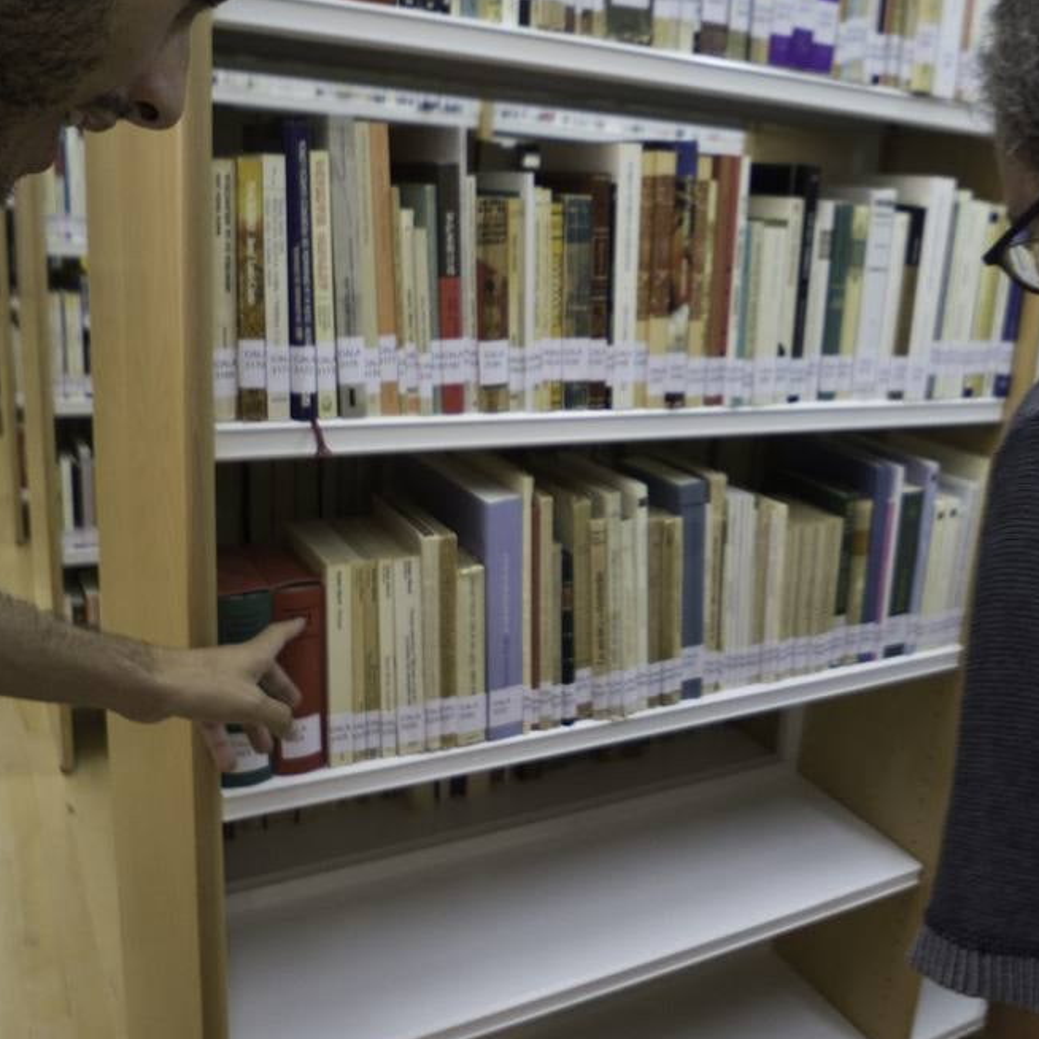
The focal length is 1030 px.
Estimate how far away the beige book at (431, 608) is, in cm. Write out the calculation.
Endpoints: (384, 500), (437, 747)
True size ≈ 28.2 cm
Apparent size = √((437 − 384)² + (747 − 500)²) = 253 px
Distance from the camera = focal length × true size ÷ apparent size = 1030 × 28.2 ÷ 253 = 114.8 cm
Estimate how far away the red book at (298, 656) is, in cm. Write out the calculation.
Endpoints: (282, 553), (309, 772)
True size ≈ 23.1 cm
Apparent size = √((309 − 282)² + (772 − 553)²) = 221 px
Distance from the camera = focal length × true size ÷ apparent size = 1030 × 23.1 ÷ 221 = 107.7 cm
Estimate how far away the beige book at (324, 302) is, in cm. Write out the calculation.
Endpoints: (320, 149), (327, 420)
True size ≈ 26.2 cm
Apparent size = √((327 − 320)² + (420 − 149)²) = 271 px
Distance from the camera = focal length × true size ÷ apparent size = 1030 × 26.2 ÷ 271 = 99.6 cm
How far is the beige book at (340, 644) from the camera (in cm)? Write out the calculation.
Endpoints: (317, 522), (357, 762)
True size ≈ 25.9 cm
Apparent size = √((357 − 317)² + (762 − 522)²) = 243 px
Distance from the camera = focal length × true size ÷ apparent size = 1030 × 25.9 ÷ 243 = 109.8 cm
